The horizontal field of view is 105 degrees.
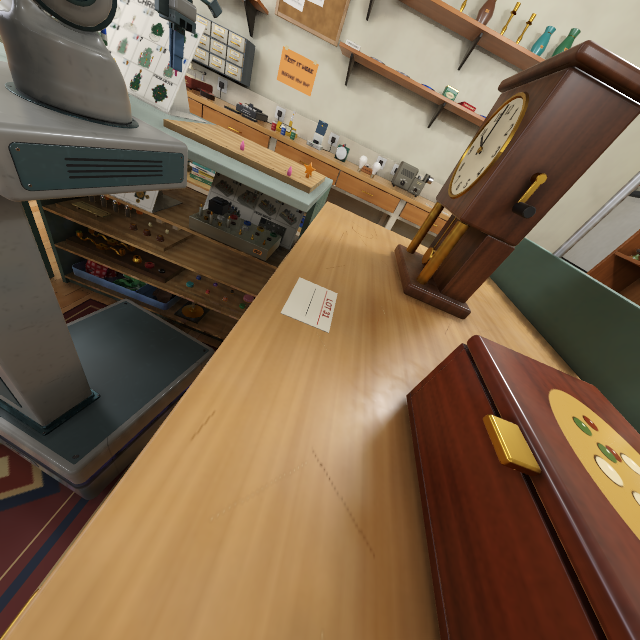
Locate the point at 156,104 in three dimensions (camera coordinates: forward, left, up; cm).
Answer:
(84.7, 56.8, 74.9)

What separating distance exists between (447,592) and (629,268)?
105.17 inches

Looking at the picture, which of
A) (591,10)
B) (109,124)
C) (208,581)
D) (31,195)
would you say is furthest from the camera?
(591,10)

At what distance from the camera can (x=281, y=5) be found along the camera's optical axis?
5.768ft

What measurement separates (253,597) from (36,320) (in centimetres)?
61.6

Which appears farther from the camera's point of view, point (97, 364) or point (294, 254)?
point (97, 364)

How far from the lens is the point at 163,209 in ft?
3.22

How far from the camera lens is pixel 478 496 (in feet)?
0.50

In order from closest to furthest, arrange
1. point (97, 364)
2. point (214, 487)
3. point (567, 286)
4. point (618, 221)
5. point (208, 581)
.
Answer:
point (208, 581) → point (214, 487) → point (567, 286) → point (97, 364) → point (618, 221)

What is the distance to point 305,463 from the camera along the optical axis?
183 millimetres

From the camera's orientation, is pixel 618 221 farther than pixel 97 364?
Yes

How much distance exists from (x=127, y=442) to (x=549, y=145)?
1115mm

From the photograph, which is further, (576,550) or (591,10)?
(591,10)

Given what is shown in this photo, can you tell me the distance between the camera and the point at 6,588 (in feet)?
1.86

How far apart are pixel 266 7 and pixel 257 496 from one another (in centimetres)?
292.4

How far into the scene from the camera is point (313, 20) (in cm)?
177.4

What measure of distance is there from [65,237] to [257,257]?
3.116ft

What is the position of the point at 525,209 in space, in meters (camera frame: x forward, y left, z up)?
(0.339, -0.286, 0.154)

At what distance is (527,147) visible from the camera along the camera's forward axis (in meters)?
0.34

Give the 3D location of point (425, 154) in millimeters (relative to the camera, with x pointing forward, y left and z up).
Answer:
(2127, -921, 1444)

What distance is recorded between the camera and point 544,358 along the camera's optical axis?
0.50 metres

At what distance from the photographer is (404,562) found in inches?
6.32

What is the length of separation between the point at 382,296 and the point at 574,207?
2.92 meters
